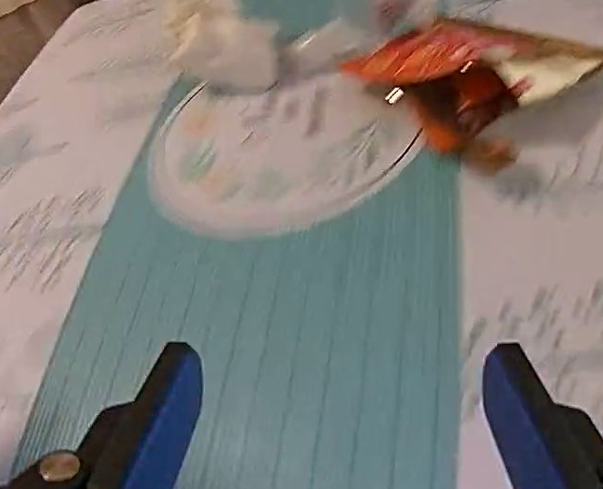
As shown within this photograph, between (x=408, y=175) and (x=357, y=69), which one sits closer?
(x=408, y=175)

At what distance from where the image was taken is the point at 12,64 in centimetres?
138.6

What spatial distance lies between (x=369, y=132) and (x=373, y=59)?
63mm

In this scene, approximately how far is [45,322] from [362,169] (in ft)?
0.710

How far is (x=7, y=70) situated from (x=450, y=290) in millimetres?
1536

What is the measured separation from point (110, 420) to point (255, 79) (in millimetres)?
346

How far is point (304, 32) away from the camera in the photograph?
17.76 inches

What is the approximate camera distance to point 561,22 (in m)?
0.368

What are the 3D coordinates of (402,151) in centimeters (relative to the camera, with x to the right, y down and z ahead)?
(5.9, -5.5, 33.2)

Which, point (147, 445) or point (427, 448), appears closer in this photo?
point (147, 445)

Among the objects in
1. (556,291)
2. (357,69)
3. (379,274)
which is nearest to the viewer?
(556,291)

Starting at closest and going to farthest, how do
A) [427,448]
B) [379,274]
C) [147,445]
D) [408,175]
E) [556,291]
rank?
[147,445] < [427,448] < [556,291] < [379,274] < [408,175]

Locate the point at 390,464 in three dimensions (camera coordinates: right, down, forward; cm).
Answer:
(3.5, 9.1, 22.2)

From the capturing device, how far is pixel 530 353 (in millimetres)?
232

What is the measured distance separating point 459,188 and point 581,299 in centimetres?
9.5

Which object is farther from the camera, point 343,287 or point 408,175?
point 408,175

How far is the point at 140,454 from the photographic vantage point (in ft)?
0.284

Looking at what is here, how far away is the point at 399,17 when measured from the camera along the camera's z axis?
1.150ft

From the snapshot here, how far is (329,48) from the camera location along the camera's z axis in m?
0.420

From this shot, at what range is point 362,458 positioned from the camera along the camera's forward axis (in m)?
0.227

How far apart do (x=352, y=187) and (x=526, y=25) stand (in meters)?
0.194

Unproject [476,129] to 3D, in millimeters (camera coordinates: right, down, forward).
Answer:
(101, -66, 317)

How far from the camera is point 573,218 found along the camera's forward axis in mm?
266
